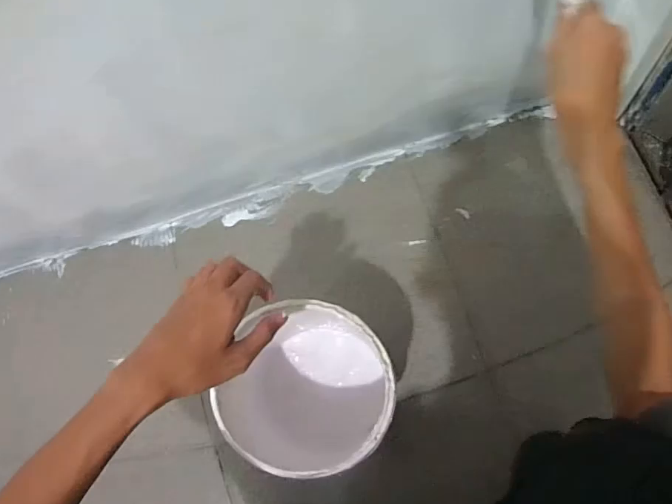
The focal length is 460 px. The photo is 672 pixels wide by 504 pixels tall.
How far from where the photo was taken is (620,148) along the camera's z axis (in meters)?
0.28

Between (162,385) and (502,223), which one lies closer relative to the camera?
(162,385)

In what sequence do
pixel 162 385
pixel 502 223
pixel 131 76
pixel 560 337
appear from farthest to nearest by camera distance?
1. pixel 502 223
2. pixel 560 337
3. pixel 131 76
4. pixel 162 385

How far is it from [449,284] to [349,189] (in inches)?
8.28

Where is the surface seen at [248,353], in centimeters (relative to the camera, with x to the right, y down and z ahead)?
(-6.7, 7.9, 34.2)

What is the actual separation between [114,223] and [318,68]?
1.349 feet

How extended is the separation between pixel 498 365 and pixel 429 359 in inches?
3.83

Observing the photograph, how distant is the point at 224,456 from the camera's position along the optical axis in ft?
1.96

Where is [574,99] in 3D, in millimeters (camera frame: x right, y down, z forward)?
(176, -106, 289)

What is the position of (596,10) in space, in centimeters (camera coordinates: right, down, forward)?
(21.0, -18.5, 28.3)

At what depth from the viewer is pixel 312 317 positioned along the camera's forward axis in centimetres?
61.6

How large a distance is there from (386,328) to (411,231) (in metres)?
0.15

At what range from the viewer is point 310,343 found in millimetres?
618

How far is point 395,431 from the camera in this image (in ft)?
1.96

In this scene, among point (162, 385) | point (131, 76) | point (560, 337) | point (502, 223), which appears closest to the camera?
point (162, 385)

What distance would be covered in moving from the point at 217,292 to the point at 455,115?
0.51 metres

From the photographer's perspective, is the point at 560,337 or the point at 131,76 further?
the point at 560,337

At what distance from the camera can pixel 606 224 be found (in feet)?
0.97

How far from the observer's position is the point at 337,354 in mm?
612

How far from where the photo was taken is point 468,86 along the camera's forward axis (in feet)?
1.98

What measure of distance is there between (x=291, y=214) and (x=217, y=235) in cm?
12.4

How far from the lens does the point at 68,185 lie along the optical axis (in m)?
0.57
